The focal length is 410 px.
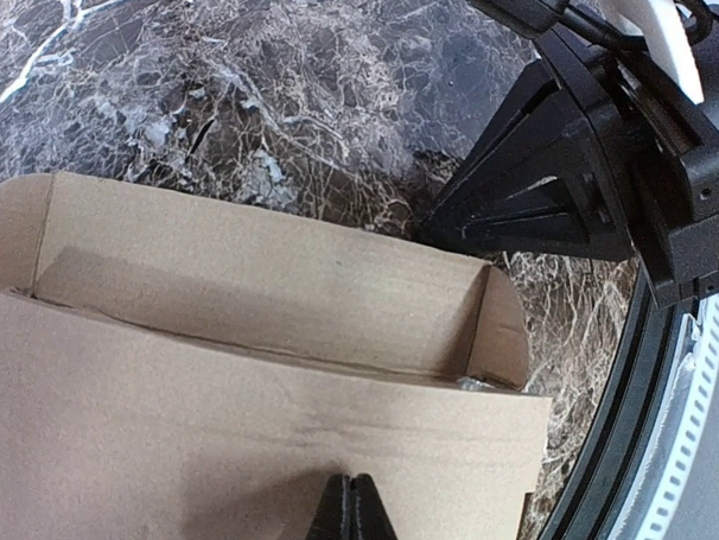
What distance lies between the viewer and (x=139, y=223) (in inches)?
5.05

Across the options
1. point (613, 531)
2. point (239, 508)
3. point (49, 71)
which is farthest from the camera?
point (613, 531)

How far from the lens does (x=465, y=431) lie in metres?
0.104

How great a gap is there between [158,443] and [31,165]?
0.429ft

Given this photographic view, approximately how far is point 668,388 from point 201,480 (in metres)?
0.256

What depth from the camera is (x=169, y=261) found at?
0.130m

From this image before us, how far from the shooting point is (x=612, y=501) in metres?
0.173

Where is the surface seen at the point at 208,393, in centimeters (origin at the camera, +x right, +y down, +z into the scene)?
(-3.5, 2.9, 8.8)

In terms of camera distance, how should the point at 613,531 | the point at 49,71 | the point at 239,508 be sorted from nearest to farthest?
the point at 239,508, the point at 49,71, the point at 613,531

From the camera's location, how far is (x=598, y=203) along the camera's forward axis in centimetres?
11.9

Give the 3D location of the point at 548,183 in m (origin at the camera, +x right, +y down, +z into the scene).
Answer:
(0.076, -0.035, 0.149)

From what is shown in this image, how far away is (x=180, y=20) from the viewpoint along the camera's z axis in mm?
155

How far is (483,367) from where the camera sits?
0.485ft

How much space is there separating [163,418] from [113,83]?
5.65 inches

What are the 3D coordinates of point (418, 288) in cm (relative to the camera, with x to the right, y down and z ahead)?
(2.2, 0.7, 15.2)

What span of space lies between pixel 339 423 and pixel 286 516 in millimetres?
28

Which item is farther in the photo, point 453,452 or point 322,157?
point 322,157

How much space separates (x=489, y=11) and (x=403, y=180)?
9.4 centimetres

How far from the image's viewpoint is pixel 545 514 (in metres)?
0.162

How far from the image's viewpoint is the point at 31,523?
6.6cm

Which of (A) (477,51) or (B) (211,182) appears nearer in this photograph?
(B) (211,182)

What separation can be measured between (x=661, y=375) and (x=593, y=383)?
2.59 inches

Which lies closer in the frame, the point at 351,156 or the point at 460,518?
the point at 460,518
